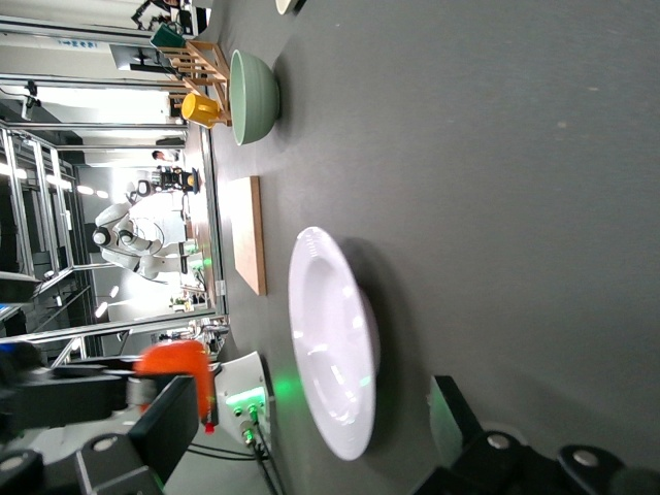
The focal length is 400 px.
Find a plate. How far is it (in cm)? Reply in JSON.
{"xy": [330, 340], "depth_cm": 43.6}
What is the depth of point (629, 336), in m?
0.153
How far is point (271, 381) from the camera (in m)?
0.828
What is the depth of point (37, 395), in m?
0.301
